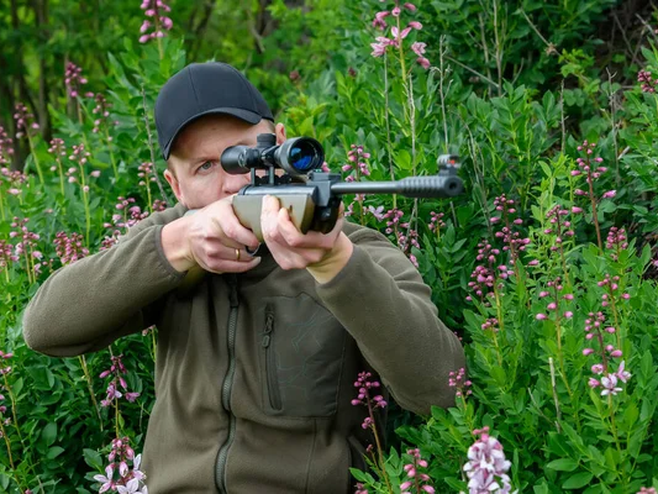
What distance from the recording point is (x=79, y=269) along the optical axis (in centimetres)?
324

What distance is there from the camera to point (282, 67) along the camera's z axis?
913cm

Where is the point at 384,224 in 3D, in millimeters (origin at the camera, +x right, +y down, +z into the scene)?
(226, -93, 4182)

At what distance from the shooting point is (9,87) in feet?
34.6

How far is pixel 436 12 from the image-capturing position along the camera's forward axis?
16.7ft

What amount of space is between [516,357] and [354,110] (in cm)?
225

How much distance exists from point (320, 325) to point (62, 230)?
6.87 ft

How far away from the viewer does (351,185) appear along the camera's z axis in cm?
238

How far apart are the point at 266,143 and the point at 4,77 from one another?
26.8 feet

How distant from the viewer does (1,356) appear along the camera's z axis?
3875 mm

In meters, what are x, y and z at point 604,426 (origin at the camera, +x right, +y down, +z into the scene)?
(0.66, 0.43, 2.47)

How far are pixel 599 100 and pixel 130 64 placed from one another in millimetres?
2303

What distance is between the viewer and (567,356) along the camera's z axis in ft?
8.85

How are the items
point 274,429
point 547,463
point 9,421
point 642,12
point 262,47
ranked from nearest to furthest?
point 547,463 < point 274,429 < point 9,421 < point 642,12 < point 262,47

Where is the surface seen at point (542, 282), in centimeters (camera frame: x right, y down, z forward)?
(73, 12, 351)

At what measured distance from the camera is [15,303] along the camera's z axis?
13.9 feet

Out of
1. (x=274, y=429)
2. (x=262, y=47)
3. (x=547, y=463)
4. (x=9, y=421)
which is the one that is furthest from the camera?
(x=262, y=47)

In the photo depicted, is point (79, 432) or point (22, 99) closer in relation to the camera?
point (79, 432)

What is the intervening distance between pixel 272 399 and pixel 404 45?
199 centimetres

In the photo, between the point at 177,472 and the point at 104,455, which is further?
the point at 104,455

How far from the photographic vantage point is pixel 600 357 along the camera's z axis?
2.72 meters

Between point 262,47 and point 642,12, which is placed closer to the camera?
point 642,12

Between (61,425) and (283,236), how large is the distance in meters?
2.00
